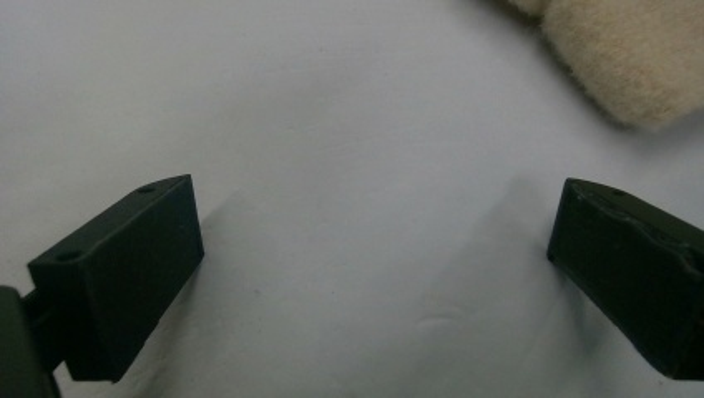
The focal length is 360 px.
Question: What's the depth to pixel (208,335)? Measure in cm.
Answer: Its depth is about 8.8 cm.

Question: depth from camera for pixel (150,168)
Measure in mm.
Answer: The depth is 106 mm.

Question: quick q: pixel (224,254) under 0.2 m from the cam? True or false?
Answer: true

